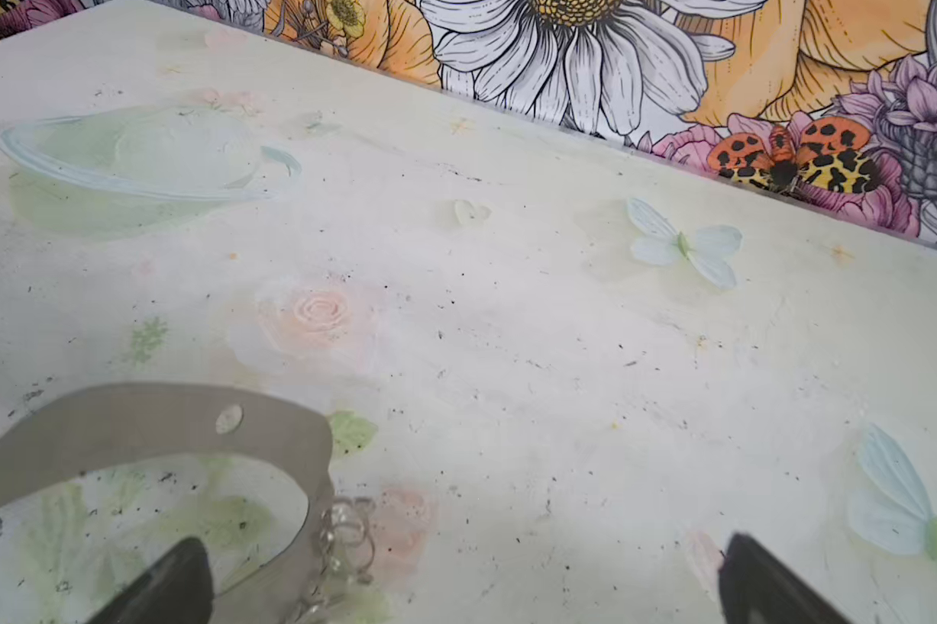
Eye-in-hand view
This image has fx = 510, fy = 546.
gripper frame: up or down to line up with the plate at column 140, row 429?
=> down
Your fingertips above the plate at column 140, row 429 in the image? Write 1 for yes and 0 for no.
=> 0
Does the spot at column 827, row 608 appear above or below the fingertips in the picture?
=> below
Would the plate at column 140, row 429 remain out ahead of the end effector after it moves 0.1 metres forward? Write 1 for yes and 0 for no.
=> 1
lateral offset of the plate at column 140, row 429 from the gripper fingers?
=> 0.189 metres left
